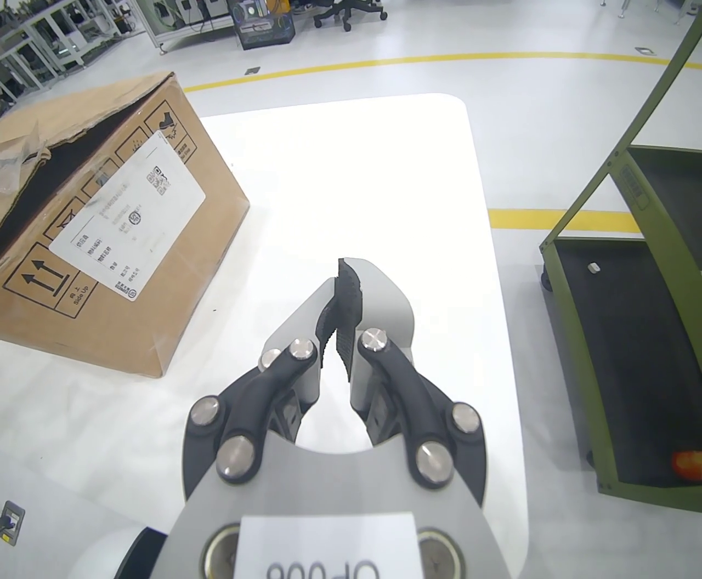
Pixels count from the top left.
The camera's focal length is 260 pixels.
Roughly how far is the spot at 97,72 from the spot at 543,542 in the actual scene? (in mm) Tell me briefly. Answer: About 5157 millimetres apart.
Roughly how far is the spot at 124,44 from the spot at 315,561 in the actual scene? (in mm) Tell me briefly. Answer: About 5457 millimetres apart.
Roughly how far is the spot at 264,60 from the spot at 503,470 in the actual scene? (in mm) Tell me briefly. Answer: About 2818 millimetres apart.
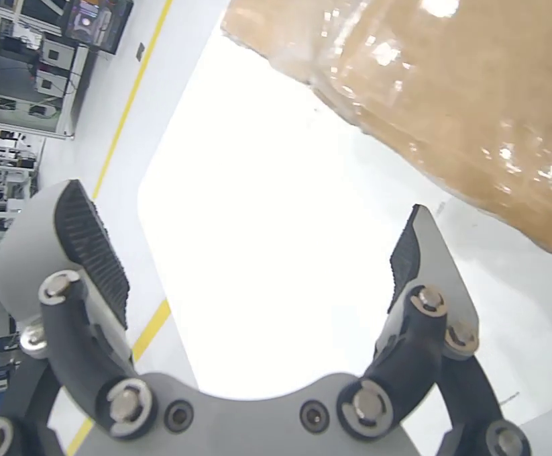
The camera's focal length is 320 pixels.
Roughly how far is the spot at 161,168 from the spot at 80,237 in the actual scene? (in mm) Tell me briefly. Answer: About 548 millimetres apart.
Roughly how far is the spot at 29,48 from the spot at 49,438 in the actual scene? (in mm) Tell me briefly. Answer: About 3985 millimetres apart.
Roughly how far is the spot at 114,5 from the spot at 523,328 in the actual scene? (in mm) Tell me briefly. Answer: About 2961 millimetres apart.
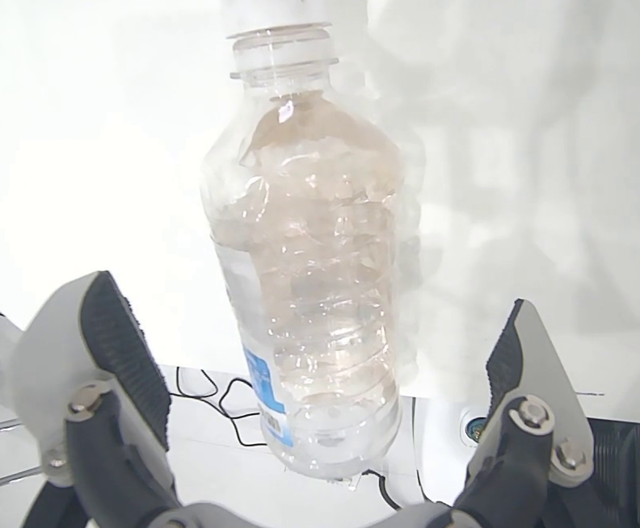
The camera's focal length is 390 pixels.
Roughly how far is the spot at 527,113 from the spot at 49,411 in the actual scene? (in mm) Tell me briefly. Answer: About 167 millimetres apart.
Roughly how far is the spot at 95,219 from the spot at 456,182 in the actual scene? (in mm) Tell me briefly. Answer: About 179 millimetres apart.
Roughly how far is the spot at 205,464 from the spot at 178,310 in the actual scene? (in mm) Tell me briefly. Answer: About 1453 millimetres apart.
